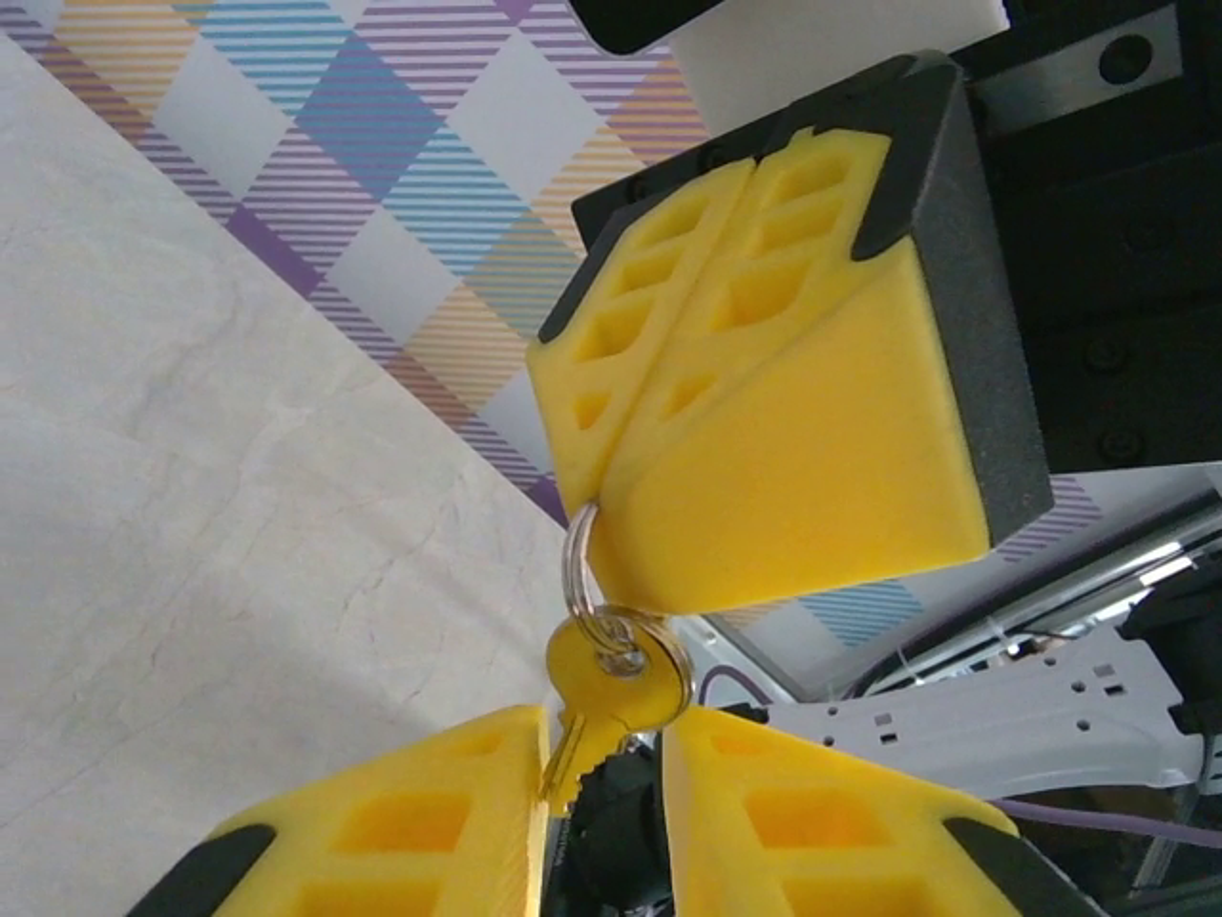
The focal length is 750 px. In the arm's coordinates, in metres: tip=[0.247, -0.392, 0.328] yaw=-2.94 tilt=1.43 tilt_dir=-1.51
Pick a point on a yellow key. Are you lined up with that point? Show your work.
Yellow key: at (608, 707)
Going straight down, the gripper lands at: (606, 744)
Gap right in the image: about -0.006 m
Gap up in the image: about -0.001 m
Image right, in the arm's axes = (cos(yaw), sin(yaw)) = (cos(-2.94), sin(-2.94)) = (-0.980, -0.200)
Image up, in the arm's axes = (-sin(yaw), cos(yaw)) = (0.200, -0.980)
Move = gap right * image right + gap up * image up = -0.006 * (-0.980, -0.200) + (-0.001) * (0.200, -0.980) = (0.006, 0.002) m
Target = tip + move = (0.247, -0.392) + (0.006, 0.002) = (0.253, -0.390) m
Distance to move = sqrt(0.006^2 + 0.002^2) = 0.006 m
Lined up (within 0.02 m)? 0.006 < 0.02, so yes
